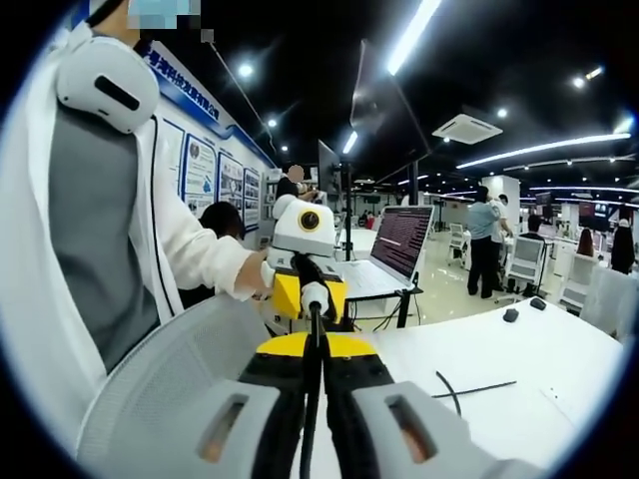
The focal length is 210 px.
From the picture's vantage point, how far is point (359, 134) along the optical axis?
0.813 meters

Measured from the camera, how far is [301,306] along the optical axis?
0.148m

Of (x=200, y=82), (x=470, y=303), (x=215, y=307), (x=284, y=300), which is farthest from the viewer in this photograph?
(x=470, y=303)

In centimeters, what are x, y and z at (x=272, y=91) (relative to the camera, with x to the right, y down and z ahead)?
(-63.8, -199.6, 225.4)

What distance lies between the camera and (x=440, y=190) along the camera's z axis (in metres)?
5.130

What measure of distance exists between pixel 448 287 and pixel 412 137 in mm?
3113

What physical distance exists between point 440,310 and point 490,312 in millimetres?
1788

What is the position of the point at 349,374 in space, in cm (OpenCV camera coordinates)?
(1.3, 5.7, 7.5)

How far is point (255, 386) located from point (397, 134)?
0.594m

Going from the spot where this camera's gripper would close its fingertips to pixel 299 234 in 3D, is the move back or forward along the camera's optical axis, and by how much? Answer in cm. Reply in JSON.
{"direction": "forward", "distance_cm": 13.1}

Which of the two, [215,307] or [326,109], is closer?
[215,307]

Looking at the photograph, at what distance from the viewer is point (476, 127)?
213.2 cm

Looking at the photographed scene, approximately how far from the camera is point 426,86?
1.876 m

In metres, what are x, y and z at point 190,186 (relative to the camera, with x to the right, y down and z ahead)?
(-1.288, -0.538, 1.761)

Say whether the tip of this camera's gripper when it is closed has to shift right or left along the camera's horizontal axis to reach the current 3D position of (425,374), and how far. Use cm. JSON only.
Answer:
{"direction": "right", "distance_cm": 24.6}

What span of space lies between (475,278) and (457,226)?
2.022 meters

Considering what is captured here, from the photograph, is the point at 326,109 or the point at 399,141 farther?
the point at 326,109

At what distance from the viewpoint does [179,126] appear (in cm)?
145.2

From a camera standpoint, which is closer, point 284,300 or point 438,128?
point 284,300

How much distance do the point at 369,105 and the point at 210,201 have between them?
215.2 centimetres

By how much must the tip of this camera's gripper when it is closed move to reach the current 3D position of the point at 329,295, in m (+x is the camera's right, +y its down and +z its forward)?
(0.004, -0.017, 0.040)

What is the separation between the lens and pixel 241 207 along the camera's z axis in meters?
3.162

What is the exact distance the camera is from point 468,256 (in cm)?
345.8

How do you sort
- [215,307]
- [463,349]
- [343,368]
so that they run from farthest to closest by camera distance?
[463,349] > [215,307] > [343,368]

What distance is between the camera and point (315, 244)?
261 mm

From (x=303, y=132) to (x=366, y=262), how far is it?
3.526 meters

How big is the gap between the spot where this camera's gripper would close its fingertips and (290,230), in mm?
154
